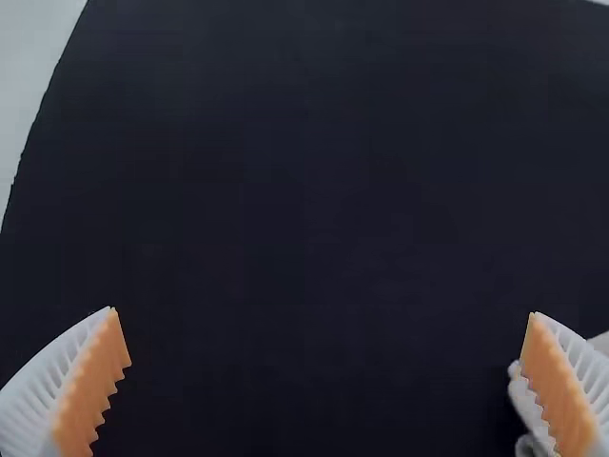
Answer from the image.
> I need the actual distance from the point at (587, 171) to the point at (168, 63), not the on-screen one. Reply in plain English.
approx 0.405 m
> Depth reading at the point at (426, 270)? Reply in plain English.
0.327 m, roughly.
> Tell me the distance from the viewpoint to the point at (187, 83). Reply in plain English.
That's 0.440 m.
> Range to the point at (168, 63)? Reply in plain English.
Estimated at 0.463 m.
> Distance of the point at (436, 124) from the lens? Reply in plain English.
It's 0.429 m away.
